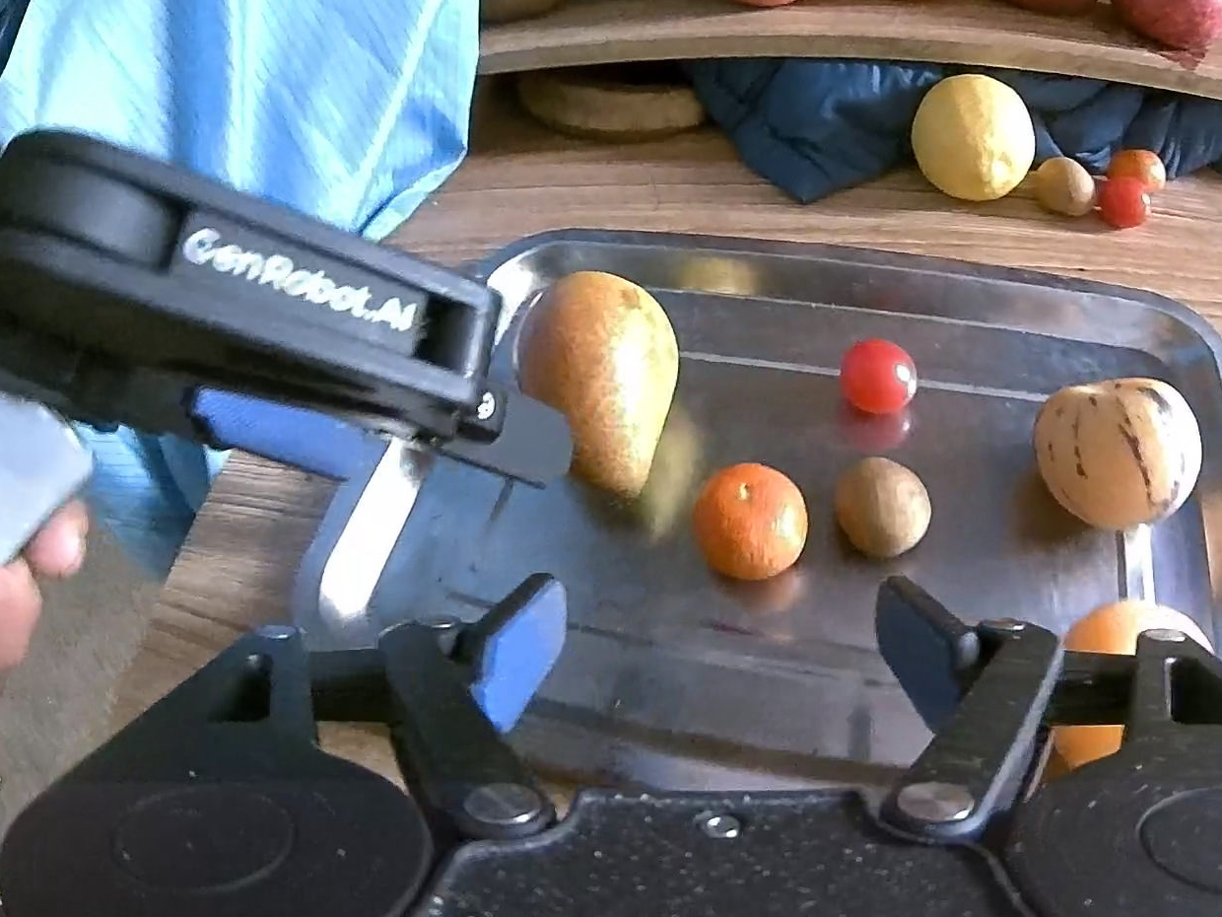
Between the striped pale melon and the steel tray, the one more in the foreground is the striped pale melon.
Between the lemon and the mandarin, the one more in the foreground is the mandarin.
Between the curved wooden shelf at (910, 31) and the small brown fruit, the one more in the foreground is the small brown fruit.
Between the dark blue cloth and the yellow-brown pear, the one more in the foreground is the yellow-brown pear.
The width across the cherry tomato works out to 2.6 cm.
